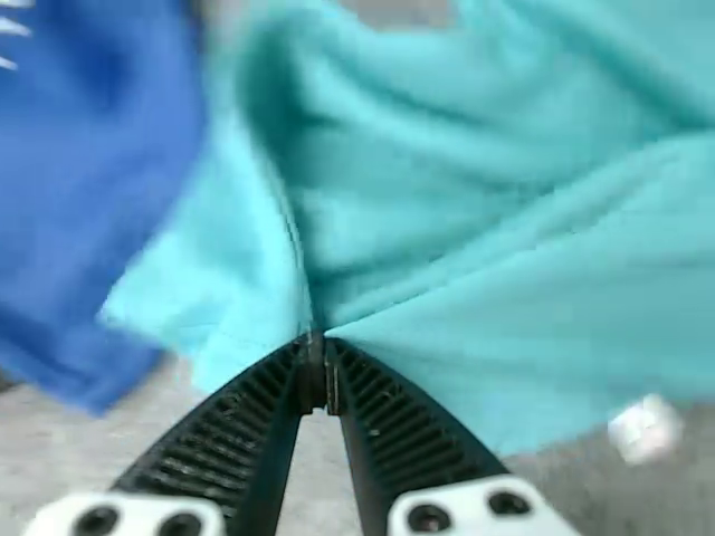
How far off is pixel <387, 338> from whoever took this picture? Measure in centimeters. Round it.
15 cm.
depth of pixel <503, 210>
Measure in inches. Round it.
6 in.
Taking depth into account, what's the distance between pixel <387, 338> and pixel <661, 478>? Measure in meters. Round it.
0.11 m.
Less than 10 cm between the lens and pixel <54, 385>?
No.
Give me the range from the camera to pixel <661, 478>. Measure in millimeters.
176 mm.
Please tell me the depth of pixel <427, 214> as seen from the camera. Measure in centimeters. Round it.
16 cm.
